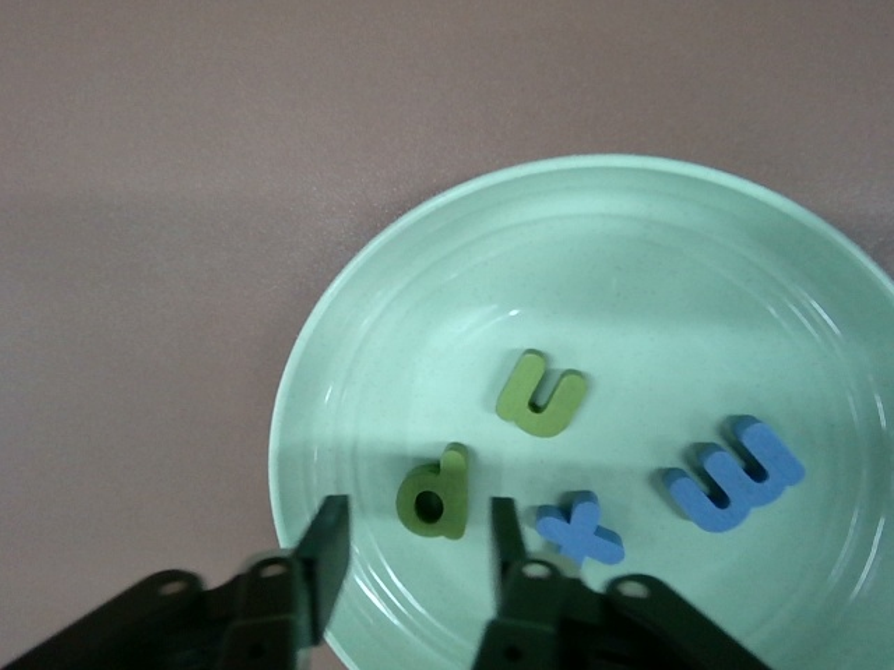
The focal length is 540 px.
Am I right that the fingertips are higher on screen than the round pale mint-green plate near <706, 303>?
No.
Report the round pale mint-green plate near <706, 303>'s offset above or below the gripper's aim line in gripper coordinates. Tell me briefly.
Move the gripper 0.073 m up.
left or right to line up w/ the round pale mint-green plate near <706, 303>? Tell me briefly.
The answer is right.
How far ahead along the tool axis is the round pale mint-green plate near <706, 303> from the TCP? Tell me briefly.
It's 0.007 m.
